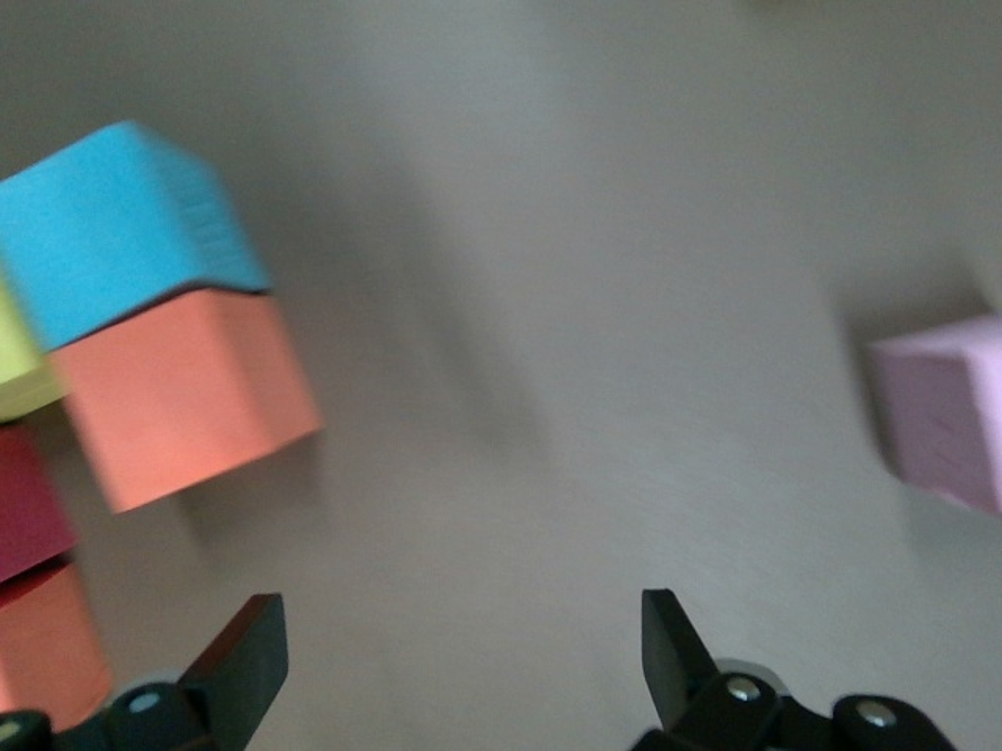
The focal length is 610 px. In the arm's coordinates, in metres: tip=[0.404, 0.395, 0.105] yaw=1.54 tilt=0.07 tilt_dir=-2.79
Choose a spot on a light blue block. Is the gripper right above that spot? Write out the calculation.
Light blue block: pixel (119, 222)
Going straight down, the gripper lands at: (484, 498)
Gap right in the image ≈ -0.124 m
Gap up in the image ≈ 0.113 m
Image right, in the arm's axes = (cos(yaw), sin(yaw)) = (cos(1.54), sin(1.54)) = (0.031, 1.000)
Image up, in the arm's axes = (-sin(yaw), cos(yaw)) = (-1.000, 0.031)
Move = gap right × image right + gap up × image up = -0.124 × (0.031, 1.000) + 0.113 × (-1.000, 0.031) = (-0.117, -0.120) m
Target = tip + move = (0.404, 0.395) + (-0.117, -0.120) = (0.287, 0.275) m
Length of the move = √((-0.117)² + (-0.120)²) = 0.168 m
Lined up (within 0.02 m)? 0.168 ≥ 0.02, so no
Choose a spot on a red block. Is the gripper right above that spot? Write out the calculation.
Red block: pixel (36, 532)
Going straight down, the gripper lands at: (484, 498)
Gap right in the image ≈ -0.197 m
Gap up in the image ≈ -0.011 m
Image right, in the arm's axes = (cos(yaw), sin(yaw)) = (cos(1.54), sin(1.54)) = (0.031, 1.000)
Image up, in the arm's axes = (-sin(yaw), cos(yaw)) = (-1.000, 0.031)
Move = gap right × image right + gap up × image up = -0.197 × (0.031, 1.000) + (-0.011) × (-1.000, 0.031) = (0.005, -0.197) m
Target = tip + move = (0.404, 0.395) + (0.005, -0.197) = (0.409, 0.198) m
Length of the move = √(0.005² + (-0.197)²) = 0.197 m
Lined up (within 0.02 m)? 0.197 ≥ 0.02, so no
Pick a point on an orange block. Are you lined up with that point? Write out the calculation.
Orange block: pixel (190, 390)
Going straight down, the gripper lands at: (484, 498)
Gap right in the image ≈ -0.102 m
Gap up in the image ≈ 0.054 m
Image right, in the arm's axes = (cos(yaw), sin(yaw)) = (cos(1.54), sin(1.54)) = (0.031, 1.000)
Image up, in the arm's axes = (-sin(yaw), cos(yaw)) = (-1.000, 0.031)
Move = gap right × image right + gap up × image up = -0.102 × (0.031, 1.000) + 0.054 × (-1.000, 0.031) = (-0.057, -0.100) m
Target = tip + move = (0.404, 0.395) + (-0.057, -0.100) = (0.347, 0.295) m
Length of the move = √((-0.057)² + (-0.100)²) = 0.115 m
Lined up (within 0.02 m)? 0.115 ≥ 0.02, so no
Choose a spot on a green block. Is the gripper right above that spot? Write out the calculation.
Green block: pixel (28, 387)
Going straight down, the gripper lands at: (484, 498)
Gap right in the image ≈ -0.175 m
Gap up in the image ≈ 0.055 m
Image right, in the arm's axes = (cos(yaw), sin(yaw)) = (cos(1.54), sin(1.54)) = (0.031, 1.000)
Image up, in the arm's axes = (-sin(yaw), cos(yaw)) = (-1.000, 0.031)
Move = gap right × image right + gap up × image up = -0.175 × (0.031, 1.000) + 0.055 × (-1.000, 0.031) = (-0.060, -0.173) m
Target = tip + move = (0.404, 0.395) + (-0.060, -0.173) = (0.344, 0.222) m
Length of the move = √((-0.060)² + (-0.173)²) = 0.183 m
Lined up (within 0.02 m)? 0.183 ≥ 0.02, so no
